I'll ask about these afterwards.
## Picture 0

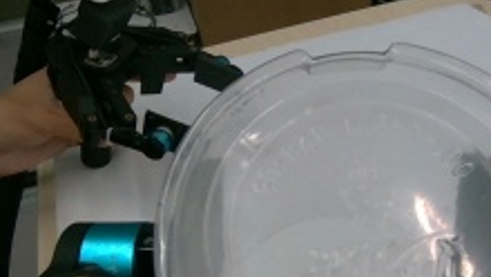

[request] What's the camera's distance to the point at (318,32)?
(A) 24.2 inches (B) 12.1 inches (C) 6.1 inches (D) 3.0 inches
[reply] A
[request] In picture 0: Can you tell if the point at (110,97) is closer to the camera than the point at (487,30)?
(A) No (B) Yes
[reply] B
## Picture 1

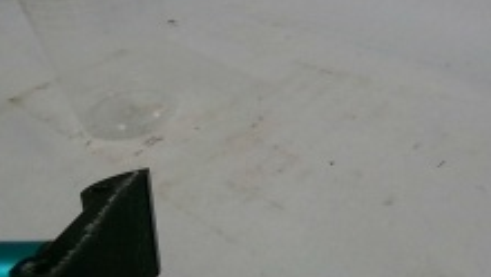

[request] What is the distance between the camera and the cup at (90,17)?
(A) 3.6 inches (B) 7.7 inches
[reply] B
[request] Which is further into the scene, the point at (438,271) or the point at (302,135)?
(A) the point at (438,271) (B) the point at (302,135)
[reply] B
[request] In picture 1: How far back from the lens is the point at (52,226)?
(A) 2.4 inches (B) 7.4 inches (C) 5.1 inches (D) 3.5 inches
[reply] B
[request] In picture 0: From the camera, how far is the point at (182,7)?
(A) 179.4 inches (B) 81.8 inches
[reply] B
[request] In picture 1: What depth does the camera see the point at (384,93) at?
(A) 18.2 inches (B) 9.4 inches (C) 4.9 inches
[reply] B
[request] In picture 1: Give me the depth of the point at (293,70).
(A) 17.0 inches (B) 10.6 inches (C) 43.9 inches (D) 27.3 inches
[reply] B
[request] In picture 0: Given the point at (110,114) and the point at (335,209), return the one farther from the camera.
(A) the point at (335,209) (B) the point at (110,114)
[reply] B
